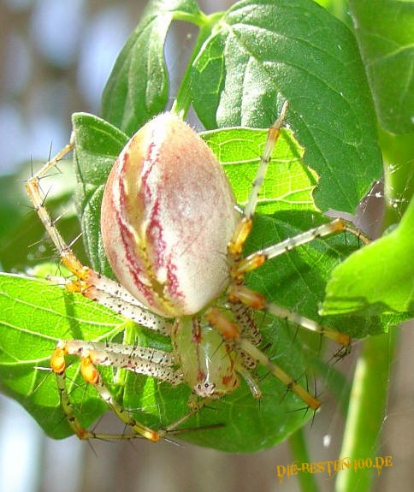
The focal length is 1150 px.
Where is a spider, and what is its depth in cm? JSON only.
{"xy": [177, 274], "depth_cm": 7.6}
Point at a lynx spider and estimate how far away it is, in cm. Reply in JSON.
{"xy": [200, 326], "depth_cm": 8.6}
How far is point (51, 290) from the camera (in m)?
0.086
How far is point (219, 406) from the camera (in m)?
0.087
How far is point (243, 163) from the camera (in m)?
0.076
